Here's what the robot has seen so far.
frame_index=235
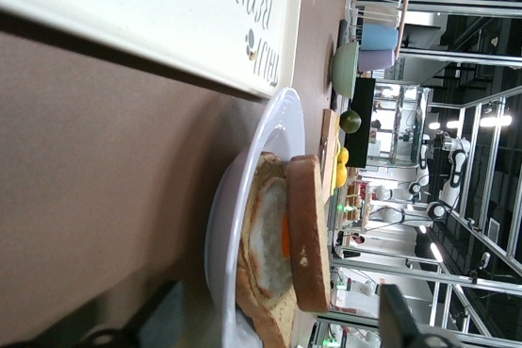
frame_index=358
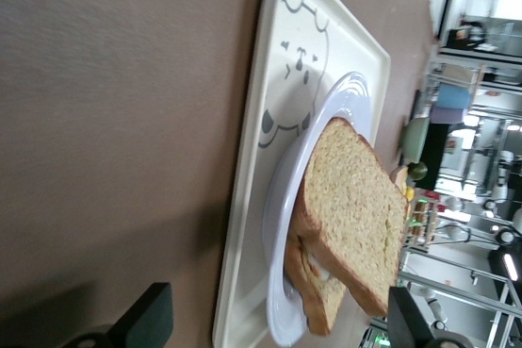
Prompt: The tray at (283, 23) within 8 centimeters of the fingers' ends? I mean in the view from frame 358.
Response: No.

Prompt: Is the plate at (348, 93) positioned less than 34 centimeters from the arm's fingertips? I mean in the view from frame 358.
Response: Yes.

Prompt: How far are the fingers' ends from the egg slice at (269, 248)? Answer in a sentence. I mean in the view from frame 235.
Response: The egg slice at (269, 248) is located 8.9 centimeters from the end effector's fingertips.

